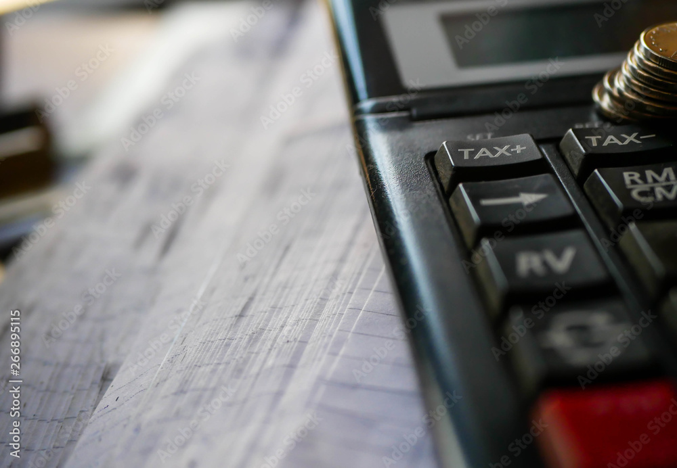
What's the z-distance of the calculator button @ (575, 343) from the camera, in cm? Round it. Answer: It's about 11 cm away.
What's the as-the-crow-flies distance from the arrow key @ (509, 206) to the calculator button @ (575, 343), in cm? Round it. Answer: Looks like 2 cm.
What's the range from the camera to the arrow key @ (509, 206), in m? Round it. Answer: Its depth is about 0.12 m.
